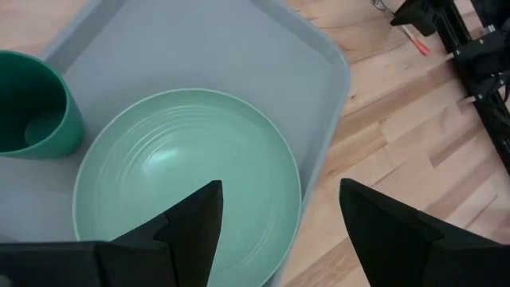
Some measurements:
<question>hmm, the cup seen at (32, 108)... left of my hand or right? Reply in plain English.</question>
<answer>Relative to my fingers, the cup seen at (32, 108) is on my left.</answer>
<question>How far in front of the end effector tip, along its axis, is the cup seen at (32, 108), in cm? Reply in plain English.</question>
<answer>In the pointing direction, the distance still to close between the jaws and the cup seen at (32, 108) is 15.9 centimetres.</answer>
